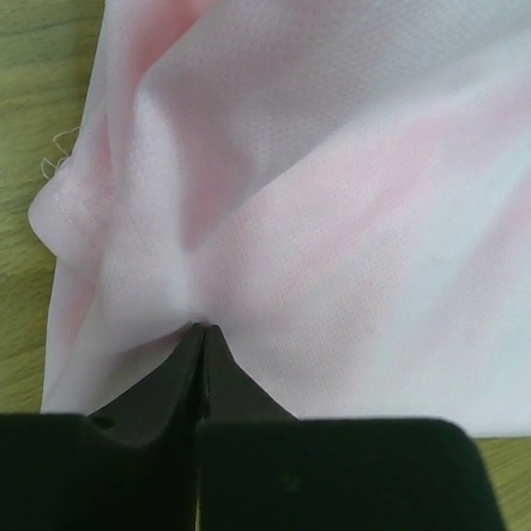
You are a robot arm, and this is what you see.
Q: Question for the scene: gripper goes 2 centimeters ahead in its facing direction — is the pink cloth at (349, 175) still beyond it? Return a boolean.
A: True
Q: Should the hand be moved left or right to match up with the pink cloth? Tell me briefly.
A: Easy: right.
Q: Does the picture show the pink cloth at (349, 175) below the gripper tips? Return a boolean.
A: False.
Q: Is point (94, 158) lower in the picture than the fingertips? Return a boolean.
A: False.
